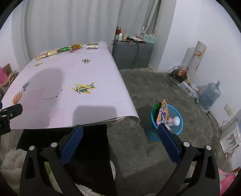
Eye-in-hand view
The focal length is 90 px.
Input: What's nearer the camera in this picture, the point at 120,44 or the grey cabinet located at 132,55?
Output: Should be the point at 120,44.
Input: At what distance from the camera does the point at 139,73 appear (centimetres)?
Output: Roughly 123.6 centimetres.
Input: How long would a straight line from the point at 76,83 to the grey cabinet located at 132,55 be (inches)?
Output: About 41.5 inches.
